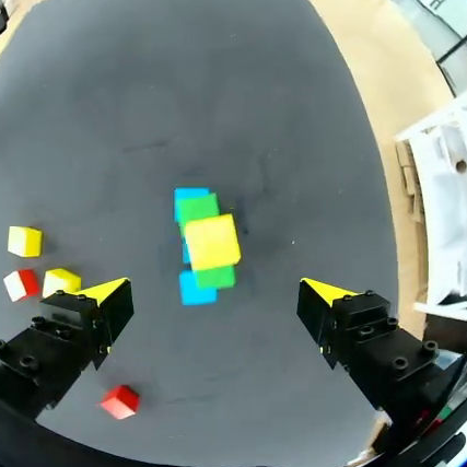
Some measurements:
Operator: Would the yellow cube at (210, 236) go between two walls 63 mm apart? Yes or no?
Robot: yes
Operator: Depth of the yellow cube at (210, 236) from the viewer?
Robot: 145 mm
